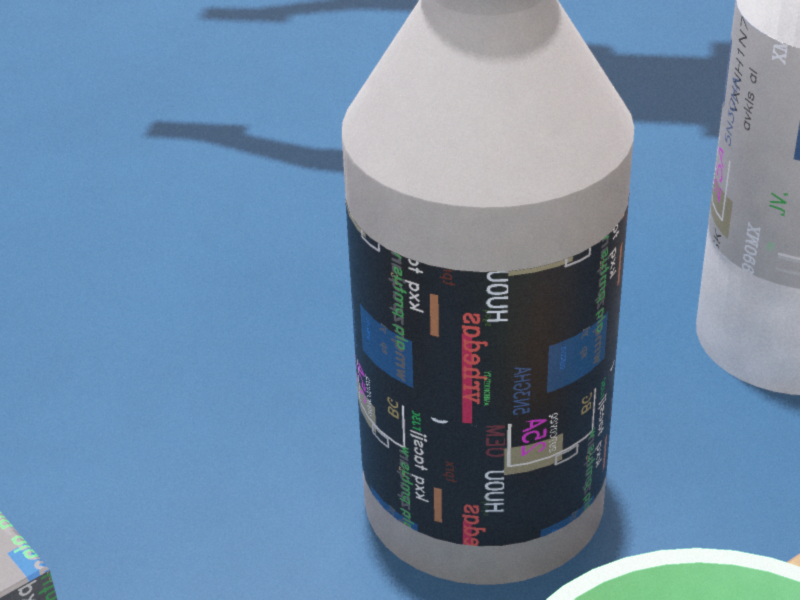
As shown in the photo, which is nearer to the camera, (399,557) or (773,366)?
(399,557)

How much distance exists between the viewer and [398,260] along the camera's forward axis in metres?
0.330

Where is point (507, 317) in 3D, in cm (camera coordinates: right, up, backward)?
(2.4, -0.4, -33.1)

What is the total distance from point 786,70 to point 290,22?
0.309 metres

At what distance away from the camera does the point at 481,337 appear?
335 mm

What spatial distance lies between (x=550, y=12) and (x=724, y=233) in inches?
5.43

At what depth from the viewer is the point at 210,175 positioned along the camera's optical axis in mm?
549

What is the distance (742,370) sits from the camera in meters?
0.446

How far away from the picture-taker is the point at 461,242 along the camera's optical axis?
1.047 ft

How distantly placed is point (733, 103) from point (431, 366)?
0.420ft

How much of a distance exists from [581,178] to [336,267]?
0.638 feet

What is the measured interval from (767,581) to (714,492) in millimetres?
173

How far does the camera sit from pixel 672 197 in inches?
20.80

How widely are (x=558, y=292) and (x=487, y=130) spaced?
44mm

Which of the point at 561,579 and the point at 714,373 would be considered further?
the point at 714,373

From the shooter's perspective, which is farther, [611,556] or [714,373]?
[714,373]

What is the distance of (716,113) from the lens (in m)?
0.574

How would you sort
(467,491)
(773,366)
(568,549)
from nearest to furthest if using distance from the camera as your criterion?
(467,491) < (568,549) < (773,366)

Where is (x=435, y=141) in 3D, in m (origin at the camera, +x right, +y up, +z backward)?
(0.008, 0.034, -0.314)

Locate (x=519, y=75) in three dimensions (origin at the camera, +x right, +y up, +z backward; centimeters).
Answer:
(2.5, 4.8, -31.0)

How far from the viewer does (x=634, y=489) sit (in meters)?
0.413

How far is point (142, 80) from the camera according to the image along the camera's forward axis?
60.8 centimetres

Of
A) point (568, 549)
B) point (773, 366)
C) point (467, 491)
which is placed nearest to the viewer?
point (467, 491)
